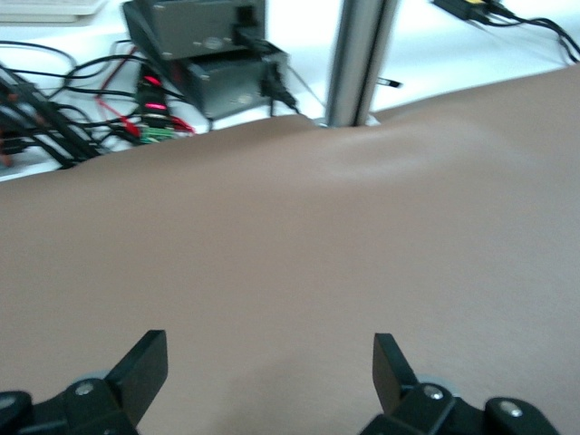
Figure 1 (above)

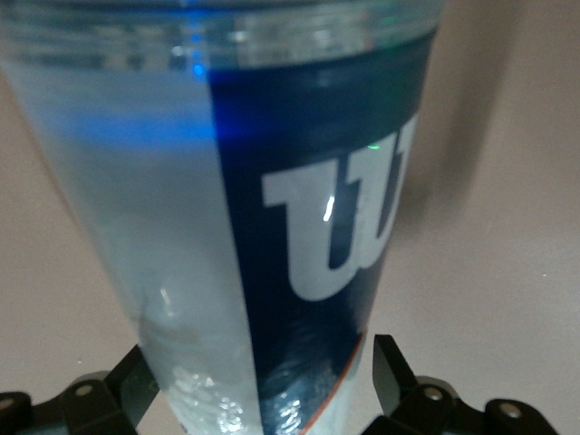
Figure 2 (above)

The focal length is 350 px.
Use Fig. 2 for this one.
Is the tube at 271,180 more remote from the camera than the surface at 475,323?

no

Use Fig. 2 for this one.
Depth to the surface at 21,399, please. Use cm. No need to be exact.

10 centimeters

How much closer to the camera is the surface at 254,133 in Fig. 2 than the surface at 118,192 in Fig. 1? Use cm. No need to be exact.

22 centimeters

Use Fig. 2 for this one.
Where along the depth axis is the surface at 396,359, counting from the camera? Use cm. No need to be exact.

13 centimeters

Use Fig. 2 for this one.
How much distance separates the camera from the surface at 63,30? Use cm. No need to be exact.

9 centimeters

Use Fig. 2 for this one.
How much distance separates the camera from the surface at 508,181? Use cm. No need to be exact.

14 centimeters

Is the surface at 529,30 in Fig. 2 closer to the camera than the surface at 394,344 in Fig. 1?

yes

